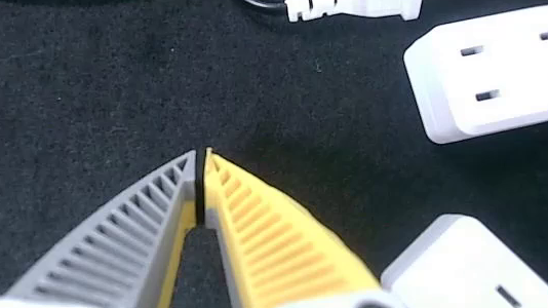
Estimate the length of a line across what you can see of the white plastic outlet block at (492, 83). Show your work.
Real size ≈ 2.9 cm
Edges: (480, 18), (502, 131)
Apparent size = √((502 − 480)² + (131 − 18)²) = 115 px
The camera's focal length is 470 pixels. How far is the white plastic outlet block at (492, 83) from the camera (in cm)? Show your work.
Depth = focal length × real size ÷ apparent size = 470 × 2.9 ÷ 115 = 11.9 cm
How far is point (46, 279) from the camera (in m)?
0.08
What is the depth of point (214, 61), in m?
0.15
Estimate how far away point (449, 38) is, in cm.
11.9
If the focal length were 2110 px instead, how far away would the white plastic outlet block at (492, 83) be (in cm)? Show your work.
Depth = focal length × real size ÷ apparent size = 2110 × 2.9 ÷ 115 = 53.2 cm
